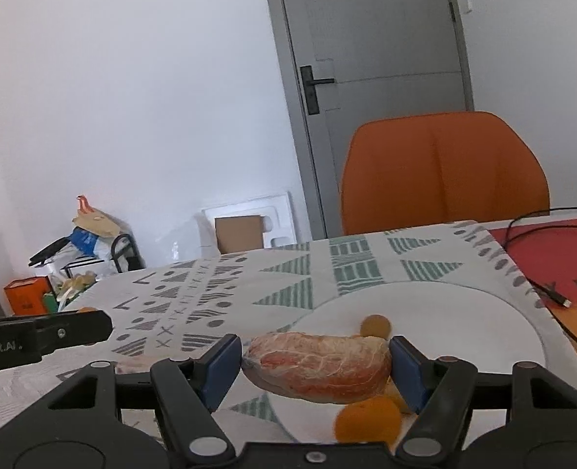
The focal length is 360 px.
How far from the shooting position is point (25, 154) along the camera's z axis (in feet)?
6.04

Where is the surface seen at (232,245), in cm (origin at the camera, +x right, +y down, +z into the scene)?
(-28.3, 5.6, 181.8)

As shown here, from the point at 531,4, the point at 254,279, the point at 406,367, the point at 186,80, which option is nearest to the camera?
the point at 406,367

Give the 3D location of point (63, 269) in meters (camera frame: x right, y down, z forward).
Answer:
(-1.325, 0.187, 1.843)

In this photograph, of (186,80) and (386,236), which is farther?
(186,80)

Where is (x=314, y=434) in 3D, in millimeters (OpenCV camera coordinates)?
(15, 125, 205)

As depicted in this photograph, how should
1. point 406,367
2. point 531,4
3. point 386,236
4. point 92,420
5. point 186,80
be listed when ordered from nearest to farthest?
point 92,420
point 406,367
point 386,236
point 531,4
point 186,80

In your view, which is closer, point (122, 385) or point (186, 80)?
point (122, 385)

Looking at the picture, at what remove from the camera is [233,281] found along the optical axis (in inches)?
19.34

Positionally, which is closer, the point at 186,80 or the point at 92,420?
the point at 92,420

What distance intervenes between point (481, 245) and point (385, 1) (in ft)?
4.84

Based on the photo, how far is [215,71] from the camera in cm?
160.1

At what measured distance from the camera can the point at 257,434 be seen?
0.24 m

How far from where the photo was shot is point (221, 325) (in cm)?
38.5

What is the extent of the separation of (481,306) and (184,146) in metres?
1.70

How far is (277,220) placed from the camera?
1787mm

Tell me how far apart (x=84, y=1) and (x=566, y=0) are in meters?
2.21

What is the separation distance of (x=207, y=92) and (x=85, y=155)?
2.658 ft

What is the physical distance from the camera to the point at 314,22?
1470mm

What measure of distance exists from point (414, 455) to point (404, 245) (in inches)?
18.06

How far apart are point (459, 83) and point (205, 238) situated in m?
1.43

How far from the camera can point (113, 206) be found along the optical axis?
1896mm

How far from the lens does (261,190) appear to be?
1.78 metres
